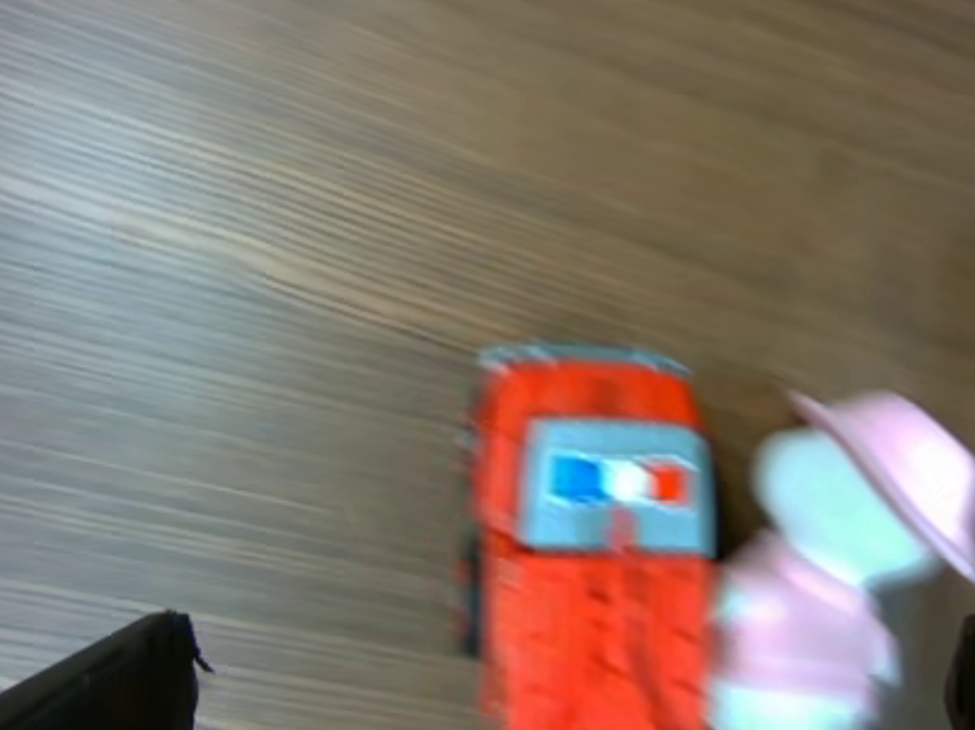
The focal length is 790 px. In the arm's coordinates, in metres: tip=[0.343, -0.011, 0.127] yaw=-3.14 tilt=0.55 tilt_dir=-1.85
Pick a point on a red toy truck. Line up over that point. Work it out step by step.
Red toy truck: pixel (593, 499)
Going straight down, the gripper lands at: (514, 555)
Error right in the image ≈ 0.016 m
Error up in the image ≈ 0.013 m
Image right, in the arm's axes = (cos(yaw), sin(yaw)) = (cos(-3.14), sin(-3.14)) = (-1.000, -0.002)
Image up, in the arm's axes = (-sin(yaw), cos(yaw)) = (0.002, -1.000)
Move = error right × image right + error up × image up = 0.016 × (-1.000, -0.002) + 0.013 × (0.002, -1.000) = (-0.016, -0.013) m
New position = tip + move = (0.343, -0.011) + (-0.016, -0.013) = (0.327, -0.024) m
Distance to move = √((-0.016)² + (-0.013)²) = 0.021 m
Lined up before the move (within 0.02 m)? 0.021 ≥ 0.02, so no
